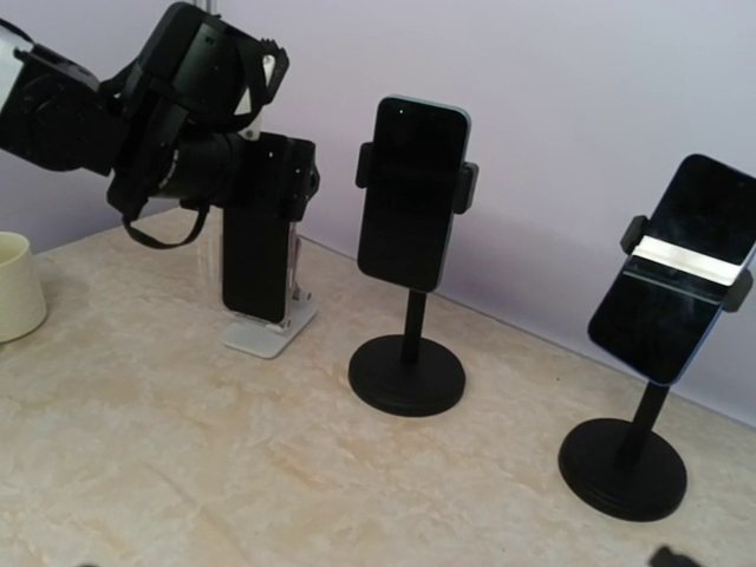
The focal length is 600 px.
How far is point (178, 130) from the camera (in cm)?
34.8
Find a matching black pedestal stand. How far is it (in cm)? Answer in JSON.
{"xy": [405, 375], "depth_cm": 55.7}
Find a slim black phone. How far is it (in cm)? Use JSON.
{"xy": [421, 136], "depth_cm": 42.7}
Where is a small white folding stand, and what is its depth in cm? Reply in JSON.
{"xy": [264, 339], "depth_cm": 61.2}
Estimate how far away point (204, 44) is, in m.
0.339
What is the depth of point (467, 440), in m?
0.510
